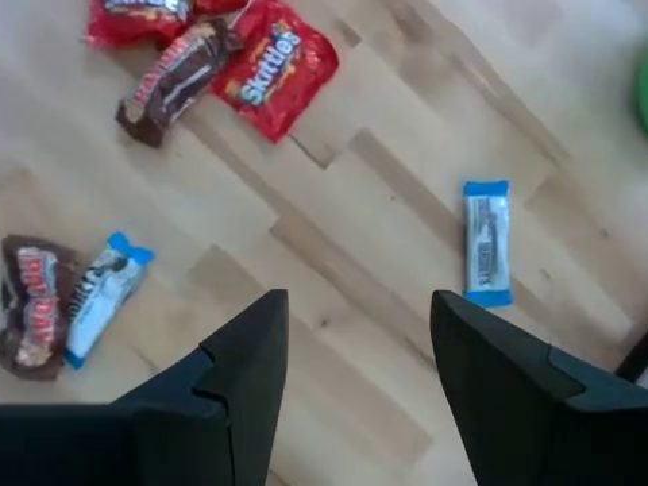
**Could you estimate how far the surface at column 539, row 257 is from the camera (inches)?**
~13.2 inches

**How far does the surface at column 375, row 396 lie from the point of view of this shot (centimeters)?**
~32.0 centimeters

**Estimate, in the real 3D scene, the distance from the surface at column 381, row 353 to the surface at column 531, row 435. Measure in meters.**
~0.260 meters

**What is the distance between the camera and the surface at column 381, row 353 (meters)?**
~0.319 meters

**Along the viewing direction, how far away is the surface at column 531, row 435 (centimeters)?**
~6.4 centimeters

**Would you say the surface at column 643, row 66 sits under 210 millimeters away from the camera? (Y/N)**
N

